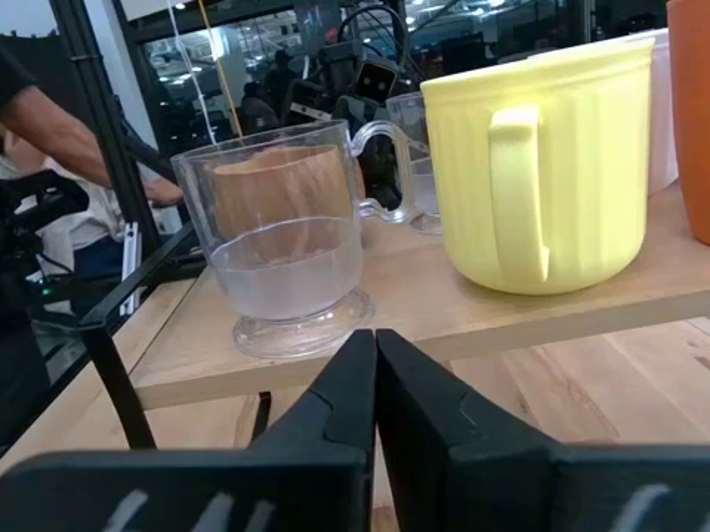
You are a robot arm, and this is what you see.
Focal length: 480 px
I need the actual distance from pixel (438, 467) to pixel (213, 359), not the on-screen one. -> Approximately 15.9 cm.
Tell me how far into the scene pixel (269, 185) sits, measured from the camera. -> Approximately 19.0 cm.
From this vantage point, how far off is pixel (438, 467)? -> Approximately 6.3 cm.
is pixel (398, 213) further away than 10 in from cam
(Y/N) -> Y.
